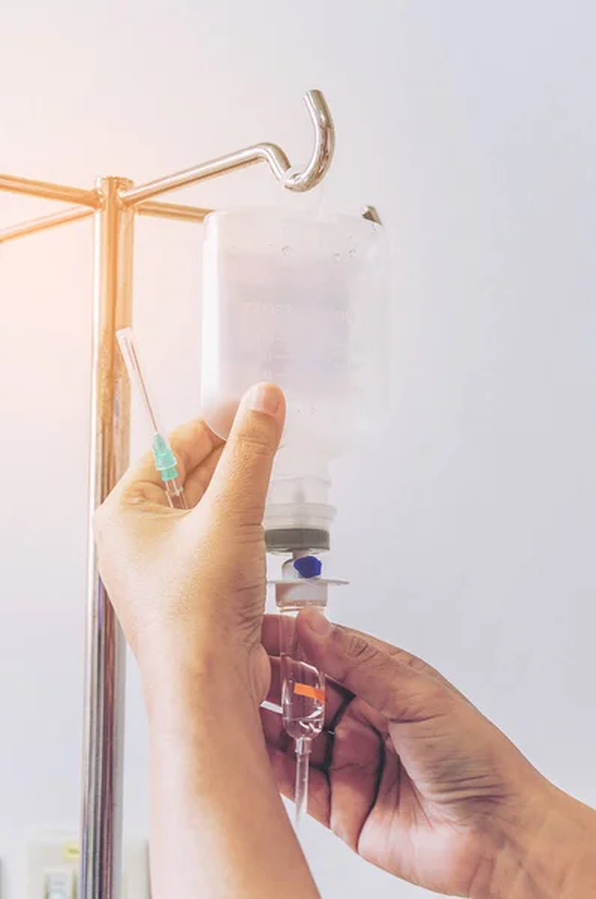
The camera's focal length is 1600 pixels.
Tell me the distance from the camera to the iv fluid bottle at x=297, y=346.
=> The depth is 815 mm.
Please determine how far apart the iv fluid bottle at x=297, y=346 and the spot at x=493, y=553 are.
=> roughly 390 mm
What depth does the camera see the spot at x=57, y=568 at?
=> I'd estimate 1115 mm.
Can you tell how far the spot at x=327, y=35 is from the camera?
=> I'd say 1177 mm.
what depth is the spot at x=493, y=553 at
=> The depth is 1155 mm.
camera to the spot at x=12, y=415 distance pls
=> That's 1118 mm.
